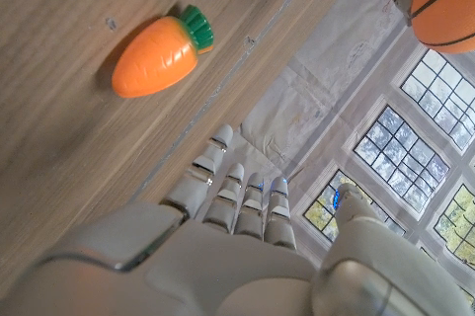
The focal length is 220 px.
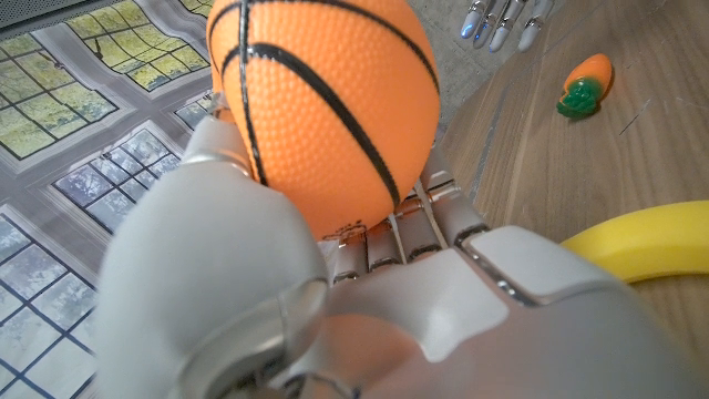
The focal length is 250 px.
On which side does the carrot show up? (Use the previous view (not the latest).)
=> left
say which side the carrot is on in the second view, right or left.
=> right
